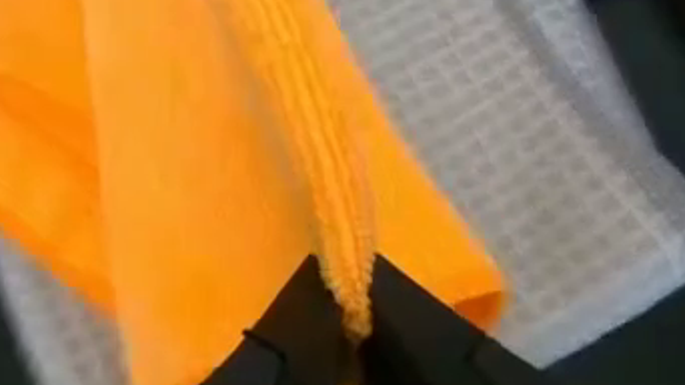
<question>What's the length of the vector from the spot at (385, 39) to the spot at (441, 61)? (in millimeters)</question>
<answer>About 18 millimeters.</answer>
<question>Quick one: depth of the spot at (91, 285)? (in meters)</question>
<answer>I'd estimate 0.163 meters.</answer>
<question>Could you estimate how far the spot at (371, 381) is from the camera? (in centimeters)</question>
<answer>Depth: 8.7 centimeters.</answer>
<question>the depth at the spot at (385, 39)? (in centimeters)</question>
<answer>19.4 centimeters.</answer>
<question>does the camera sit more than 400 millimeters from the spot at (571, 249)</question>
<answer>no</answer>
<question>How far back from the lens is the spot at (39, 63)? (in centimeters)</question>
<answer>The camera is 15.6 centimeters from the spot at (39, 63).</answer>
